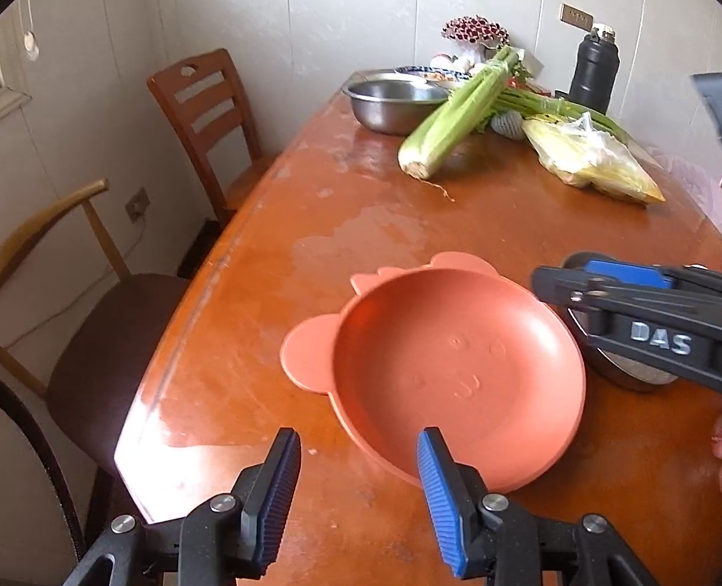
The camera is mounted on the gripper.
the spot at pixel (465, 420) depth: 162 millimetres
the spot at pixel (458, 147) to the pink plate at (455, 371) straight line: 380 millimetres
farther of the spot at pixel (361, 456) and the bench at (342, 248): The bench at (342, 248)
